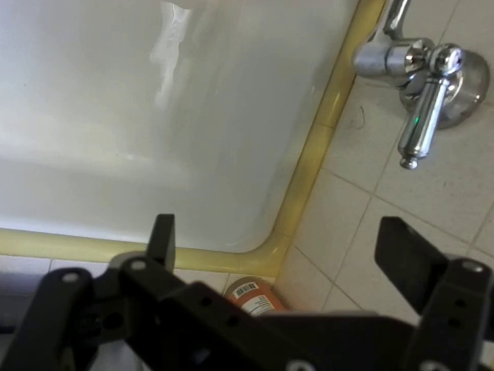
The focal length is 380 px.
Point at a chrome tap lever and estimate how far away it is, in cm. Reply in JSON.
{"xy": [444, 58], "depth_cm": 24.5}
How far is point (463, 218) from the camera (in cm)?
31.1
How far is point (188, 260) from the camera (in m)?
0.465
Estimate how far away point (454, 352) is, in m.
0.073
